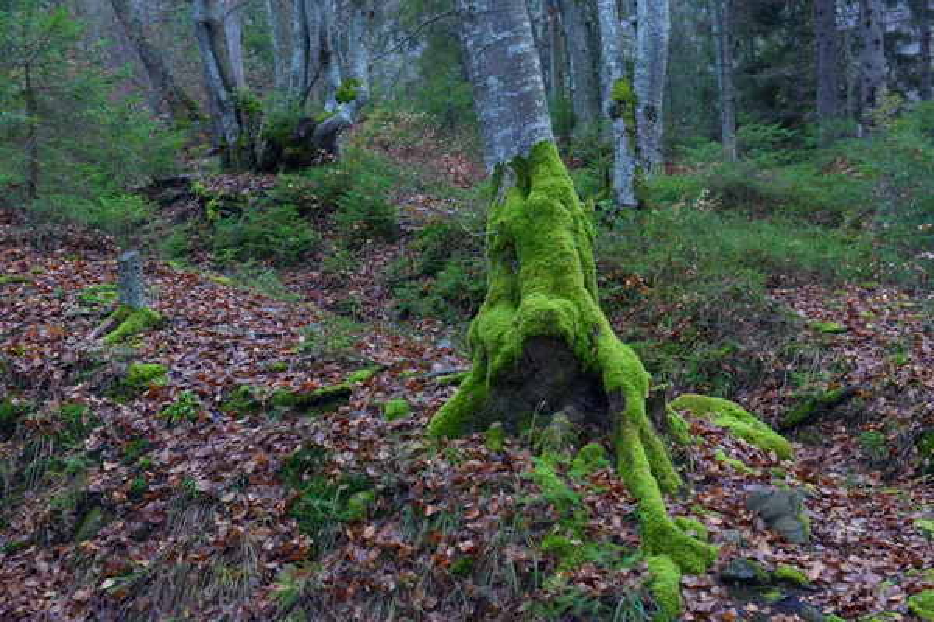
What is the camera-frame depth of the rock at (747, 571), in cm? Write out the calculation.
Opposite edges: (719, 571), (769, 578)
Physical span across the view ≈ 30.5 cm
Span in the image = √((769 − 719)² + (578 − 571)²) = 50 px
Focal length ≈ 720 px
Distance = focal length × physical span / span in the image = 720 × 30.5 / 50 = 439.2 cm
